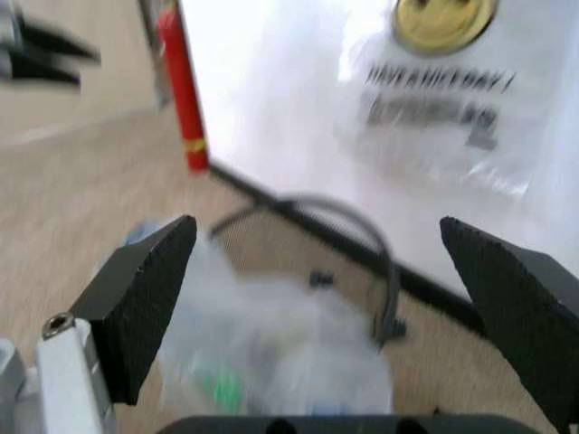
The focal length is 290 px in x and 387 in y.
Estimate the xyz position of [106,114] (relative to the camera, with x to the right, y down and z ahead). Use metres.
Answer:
(-1.124, -0.489, 1.813)

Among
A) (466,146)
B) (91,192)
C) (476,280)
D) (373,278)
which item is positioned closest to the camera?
(476,280)

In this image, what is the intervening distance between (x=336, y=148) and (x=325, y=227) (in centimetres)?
16.8

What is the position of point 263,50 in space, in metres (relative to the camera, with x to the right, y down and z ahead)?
(-0.055, -0.295, 0.684)

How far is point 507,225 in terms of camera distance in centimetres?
44.8

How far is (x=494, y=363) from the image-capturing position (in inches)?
20.03

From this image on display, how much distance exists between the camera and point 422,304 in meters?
0.602

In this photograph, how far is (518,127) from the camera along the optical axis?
1.305 feet

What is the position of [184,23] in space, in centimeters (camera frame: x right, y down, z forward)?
(-31.0, -44.2, 87.9)

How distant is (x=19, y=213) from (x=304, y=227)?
3.658ft

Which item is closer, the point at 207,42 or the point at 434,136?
the point at 434,136

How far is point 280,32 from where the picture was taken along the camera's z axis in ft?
2.078

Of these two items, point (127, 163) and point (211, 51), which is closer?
point (211, 51)

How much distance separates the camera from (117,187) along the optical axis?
1.182 meters

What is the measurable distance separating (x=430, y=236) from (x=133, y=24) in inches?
75.91

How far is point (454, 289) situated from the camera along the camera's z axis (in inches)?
21.35

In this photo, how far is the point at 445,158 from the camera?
47.6 centimetres

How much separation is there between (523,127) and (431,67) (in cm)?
13.7

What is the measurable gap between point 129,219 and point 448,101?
0.969 meters

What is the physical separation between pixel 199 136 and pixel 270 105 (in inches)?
16.61

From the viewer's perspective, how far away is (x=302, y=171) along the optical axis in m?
0.724

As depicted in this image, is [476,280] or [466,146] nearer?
[476,280]

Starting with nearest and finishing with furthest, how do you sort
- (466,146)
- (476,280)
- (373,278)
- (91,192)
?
(476,280) → (466,146) → (373,278) → (91,192)
